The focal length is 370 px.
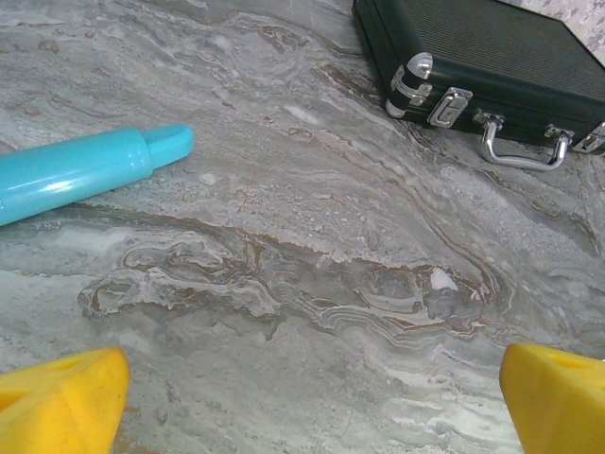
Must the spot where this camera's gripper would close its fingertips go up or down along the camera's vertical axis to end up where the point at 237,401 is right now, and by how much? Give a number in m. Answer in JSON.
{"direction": "down", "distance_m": 0.051}

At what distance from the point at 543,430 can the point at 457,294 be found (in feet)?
0.632

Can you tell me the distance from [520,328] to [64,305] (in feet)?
0.940

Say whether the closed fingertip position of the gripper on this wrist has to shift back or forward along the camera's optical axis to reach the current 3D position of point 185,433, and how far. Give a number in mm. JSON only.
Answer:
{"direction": "forward", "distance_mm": 76}

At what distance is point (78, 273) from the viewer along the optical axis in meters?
0.194

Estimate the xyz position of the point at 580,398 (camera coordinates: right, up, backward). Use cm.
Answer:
(5.0, -3.1, -6.7)

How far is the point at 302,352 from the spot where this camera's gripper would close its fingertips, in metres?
0.119

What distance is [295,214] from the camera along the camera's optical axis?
260 millimetres

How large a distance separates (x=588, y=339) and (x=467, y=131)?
0.715ft

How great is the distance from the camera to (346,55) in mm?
406

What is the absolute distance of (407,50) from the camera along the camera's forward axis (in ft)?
1.069

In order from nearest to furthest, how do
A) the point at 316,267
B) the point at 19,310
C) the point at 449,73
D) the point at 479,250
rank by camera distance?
the point at 19,310, the point at 316,267, the point at 479,250, the point at 449,73

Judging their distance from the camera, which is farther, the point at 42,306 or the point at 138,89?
the point at 138,89

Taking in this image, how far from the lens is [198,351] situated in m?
0.190

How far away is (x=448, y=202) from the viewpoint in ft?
1.036

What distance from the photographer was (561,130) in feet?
1.266

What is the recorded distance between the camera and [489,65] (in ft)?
1.116

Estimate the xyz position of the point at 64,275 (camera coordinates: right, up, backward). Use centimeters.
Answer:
(-12.6, -2.5, -19.1)

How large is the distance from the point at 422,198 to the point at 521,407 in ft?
0.779

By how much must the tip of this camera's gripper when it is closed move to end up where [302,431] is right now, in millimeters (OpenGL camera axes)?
(-3, -67, -91)

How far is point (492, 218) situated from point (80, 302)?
0.310 metres

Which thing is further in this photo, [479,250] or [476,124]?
[476,124]

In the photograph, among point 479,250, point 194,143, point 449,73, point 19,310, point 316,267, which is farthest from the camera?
point 449,73

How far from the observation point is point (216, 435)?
0.172 m

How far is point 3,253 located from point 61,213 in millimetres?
34

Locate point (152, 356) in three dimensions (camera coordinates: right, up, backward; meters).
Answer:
(-0.076, -0.064, -0.183)

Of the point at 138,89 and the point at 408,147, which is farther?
the point at 408,147
